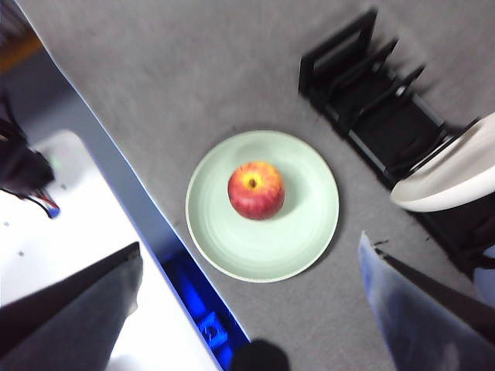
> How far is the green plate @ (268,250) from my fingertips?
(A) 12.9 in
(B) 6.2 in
(A)
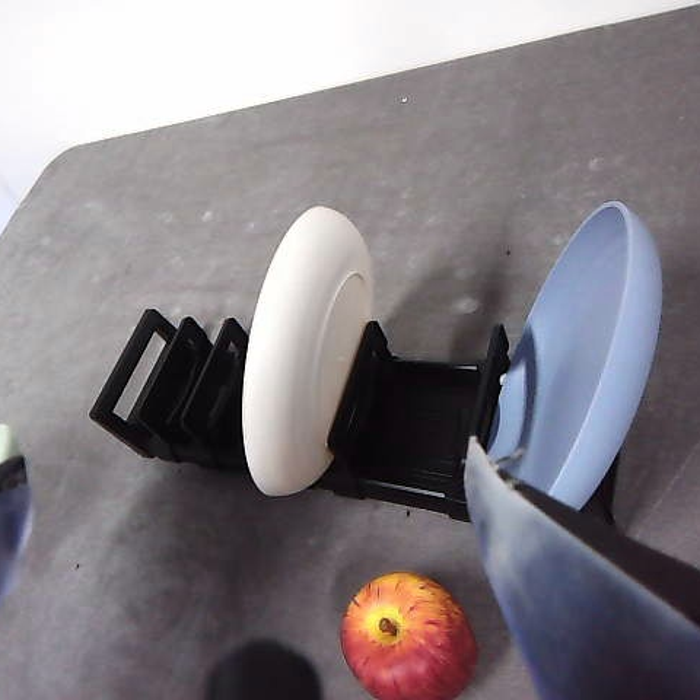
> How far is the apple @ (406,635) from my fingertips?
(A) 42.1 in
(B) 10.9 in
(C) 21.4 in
(B)
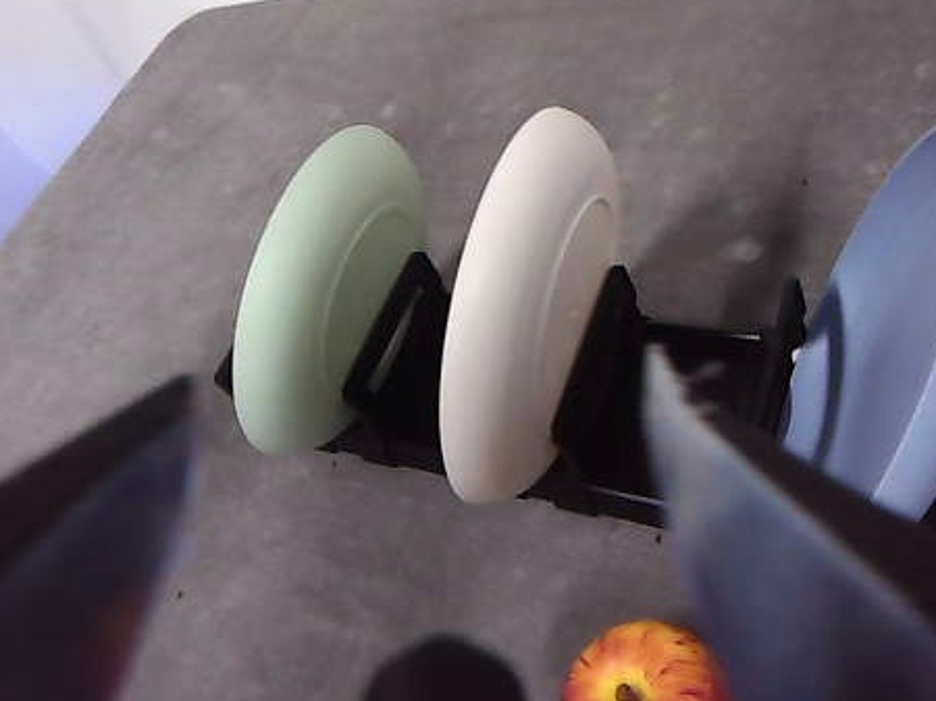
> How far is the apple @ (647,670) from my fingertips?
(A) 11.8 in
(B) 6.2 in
(A)
